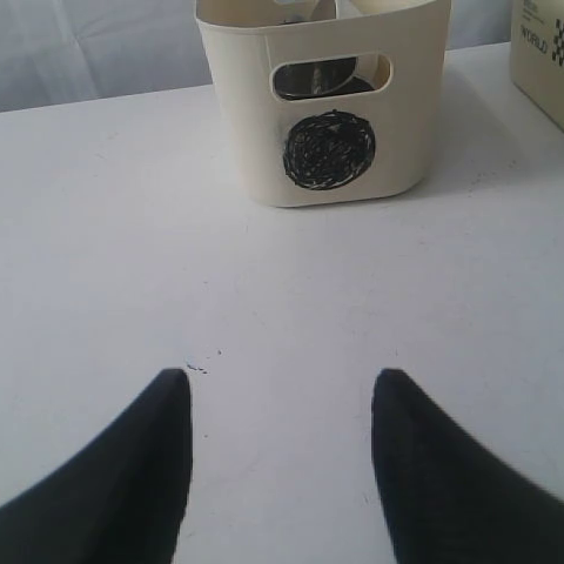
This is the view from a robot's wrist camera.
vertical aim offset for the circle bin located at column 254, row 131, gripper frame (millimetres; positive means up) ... 16
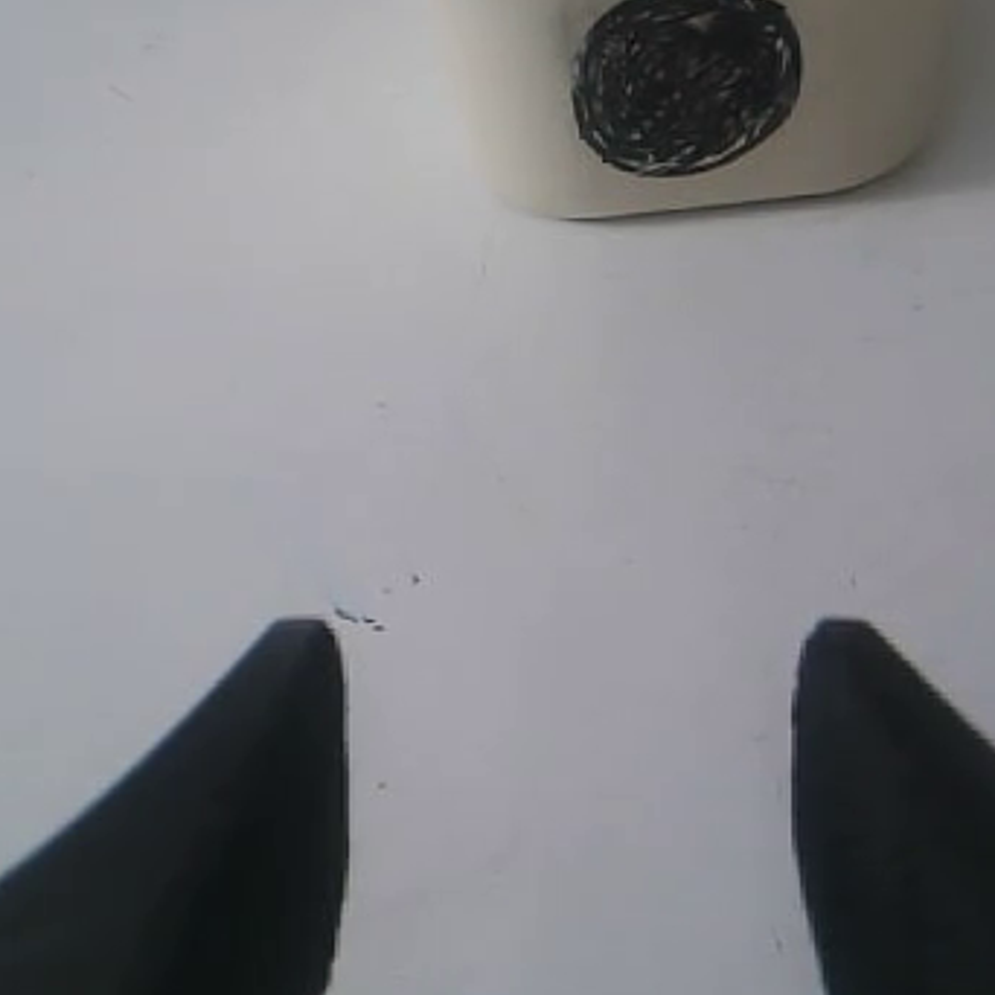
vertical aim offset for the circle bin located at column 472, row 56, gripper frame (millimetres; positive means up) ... 7
